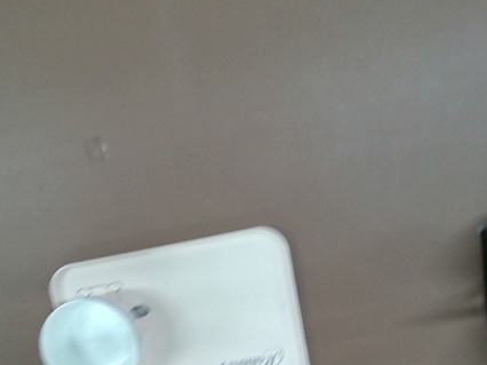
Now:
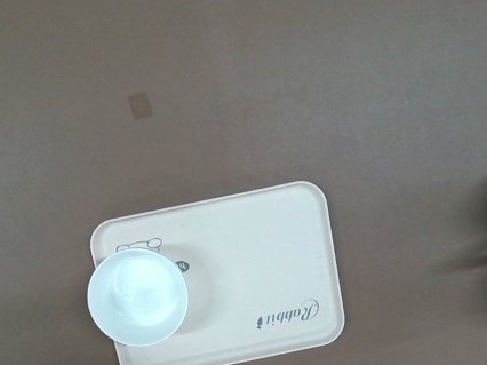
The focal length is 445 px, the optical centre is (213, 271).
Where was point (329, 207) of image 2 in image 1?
[293, 254]
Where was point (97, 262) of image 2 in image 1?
[55, 306]
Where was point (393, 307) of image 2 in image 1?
[364, 358]
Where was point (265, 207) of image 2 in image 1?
[225, 253]
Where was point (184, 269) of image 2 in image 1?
[143, 314]
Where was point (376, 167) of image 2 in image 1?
[345, 212]
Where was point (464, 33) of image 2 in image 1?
[446, 65]
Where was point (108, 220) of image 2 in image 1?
[66, 264]
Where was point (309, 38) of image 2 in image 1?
[270, 75]
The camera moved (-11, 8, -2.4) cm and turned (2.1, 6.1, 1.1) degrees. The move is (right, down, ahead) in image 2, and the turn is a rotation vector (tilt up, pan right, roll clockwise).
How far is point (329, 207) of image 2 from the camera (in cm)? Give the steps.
Match in image 1: (293, 254)
Lens distortion: small
Corrected for the turn = (293, 254) rotated by (-2.1, -6.1, -1.1) degrees = (245, 269)
Shift in x = 245 - 329 = -84 px
Pixels from centre = 245 - 213 = 32 px
Depth = (focal length * move right - pixels from centre * move ahead) / shift = (445 * (-11) - 32 * (-2.4)) / (-84) = (-4895 - (-76.8)) / (-84) = -4818.2 / (-84) = 57.4 cm
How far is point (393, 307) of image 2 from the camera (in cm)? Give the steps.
Match in image 1: (364, 358)
Lens distortion: small
Corrected for the turn = (364, 358) rotated by (-2.1, -6.1, -1.1) degrees = (315, 370)
Shift in x = 315 - 393 = -78 px
Pixels from centre = 315 - 213 = 102 px
Depth = (focal length * move right - pixels from centre * move ahead) / shift = (445 * (-11) - 102 * (-2.4)) / (-78) = (-4895 - (-244.8)) / (-78) = -4650.2 / (-78) = 59.6 cm
